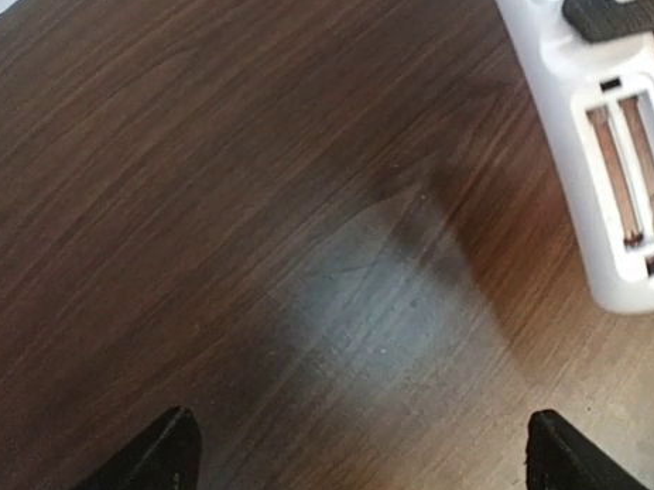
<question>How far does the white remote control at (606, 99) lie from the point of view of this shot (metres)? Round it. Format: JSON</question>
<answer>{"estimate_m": 0.13}</answer>
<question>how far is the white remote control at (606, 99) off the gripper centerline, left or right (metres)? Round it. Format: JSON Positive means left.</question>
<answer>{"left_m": -0.07}</answer>
